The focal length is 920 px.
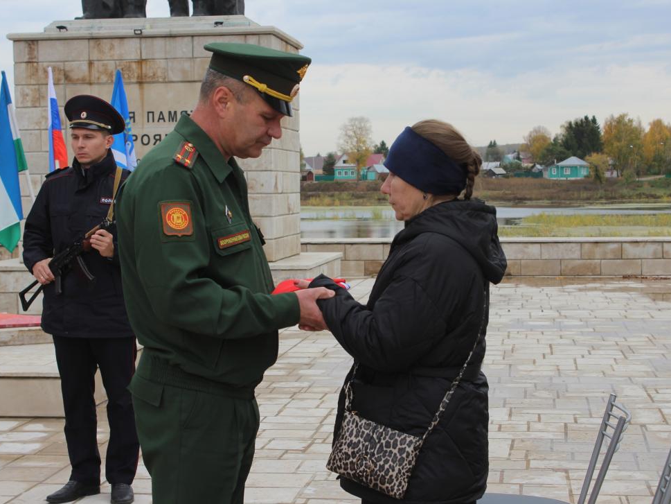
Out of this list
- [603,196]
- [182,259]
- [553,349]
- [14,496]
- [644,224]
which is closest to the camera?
[182,259]

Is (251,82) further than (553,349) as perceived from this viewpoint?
No

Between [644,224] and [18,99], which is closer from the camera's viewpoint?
[18,99]

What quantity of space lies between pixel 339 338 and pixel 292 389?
4.72 m

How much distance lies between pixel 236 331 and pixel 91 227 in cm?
237

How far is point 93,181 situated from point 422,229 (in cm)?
252

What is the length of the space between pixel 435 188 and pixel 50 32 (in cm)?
1055

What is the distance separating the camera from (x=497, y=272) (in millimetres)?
2583

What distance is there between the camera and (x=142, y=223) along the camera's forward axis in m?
2.37

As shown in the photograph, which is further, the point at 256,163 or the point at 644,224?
the point at 644,224

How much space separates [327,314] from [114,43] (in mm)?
10087

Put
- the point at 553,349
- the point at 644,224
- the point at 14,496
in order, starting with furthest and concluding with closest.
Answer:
1. the point at 644,224
2. the point at 553,349
3. the point at 14,496

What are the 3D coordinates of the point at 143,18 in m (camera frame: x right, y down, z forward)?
(-2.48, -3.02, 11.91)

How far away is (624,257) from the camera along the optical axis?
15.2 meters

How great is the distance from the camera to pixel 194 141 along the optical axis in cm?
251

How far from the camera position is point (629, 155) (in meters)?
46.8

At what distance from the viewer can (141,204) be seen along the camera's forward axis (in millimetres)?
2385

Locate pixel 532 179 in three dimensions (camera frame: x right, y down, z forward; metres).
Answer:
(8.77, -3.20, 40.69)

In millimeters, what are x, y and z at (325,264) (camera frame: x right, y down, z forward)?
(-137, 177, 12994)

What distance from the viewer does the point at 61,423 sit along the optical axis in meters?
6.13

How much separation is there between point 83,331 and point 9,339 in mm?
3429

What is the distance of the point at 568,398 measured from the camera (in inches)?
264

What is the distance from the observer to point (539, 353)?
8.58 metres
